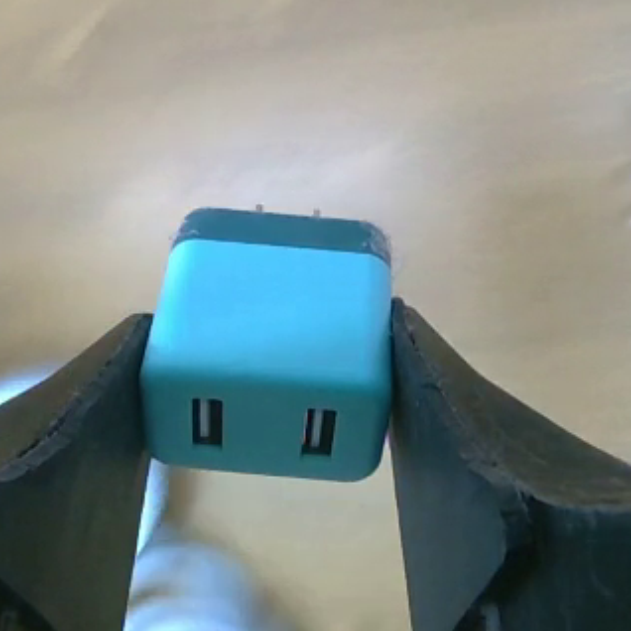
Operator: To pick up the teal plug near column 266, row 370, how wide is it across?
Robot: 3.9 cm
